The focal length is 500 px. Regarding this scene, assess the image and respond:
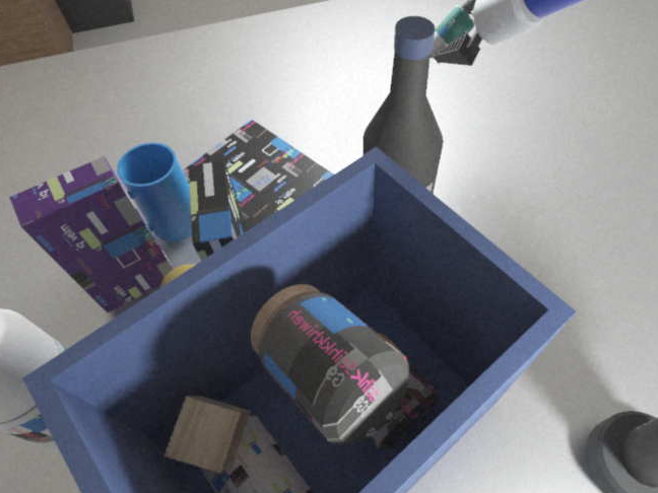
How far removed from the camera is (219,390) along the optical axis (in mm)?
500

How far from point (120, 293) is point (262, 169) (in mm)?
241

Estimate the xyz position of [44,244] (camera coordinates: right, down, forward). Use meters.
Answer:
(-0.261, -0.001, 0.468)

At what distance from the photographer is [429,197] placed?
383mm

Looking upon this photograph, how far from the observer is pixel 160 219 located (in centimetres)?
59.9

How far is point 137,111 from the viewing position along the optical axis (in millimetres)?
773

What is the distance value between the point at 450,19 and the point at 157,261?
17.35 inches

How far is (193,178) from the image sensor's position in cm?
45.6

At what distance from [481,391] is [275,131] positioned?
1.756ft

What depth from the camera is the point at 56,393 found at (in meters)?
0.315

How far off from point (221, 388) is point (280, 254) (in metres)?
0.180

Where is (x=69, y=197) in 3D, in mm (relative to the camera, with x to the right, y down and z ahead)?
(-231, -44, 456)

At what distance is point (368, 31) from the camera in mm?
857

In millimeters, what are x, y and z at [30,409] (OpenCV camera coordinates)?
(-223, 122, 382)

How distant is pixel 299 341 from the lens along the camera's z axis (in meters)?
0.318

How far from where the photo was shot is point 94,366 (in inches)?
13.41

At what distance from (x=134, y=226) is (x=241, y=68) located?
1.345 ft
